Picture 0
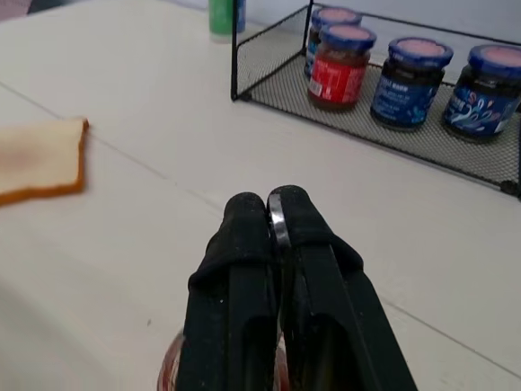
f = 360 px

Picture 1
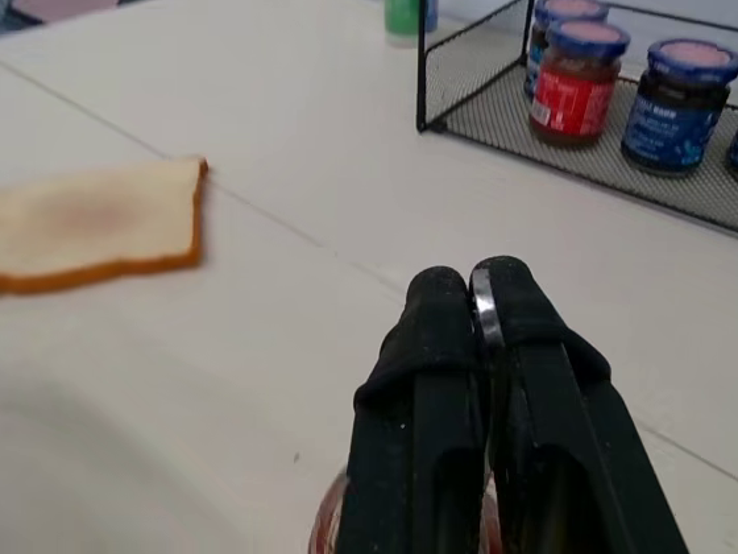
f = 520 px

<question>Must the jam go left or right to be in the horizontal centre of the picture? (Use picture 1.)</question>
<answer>Left.</answer>
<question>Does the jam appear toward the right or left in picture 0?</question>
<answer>Right.</answer>
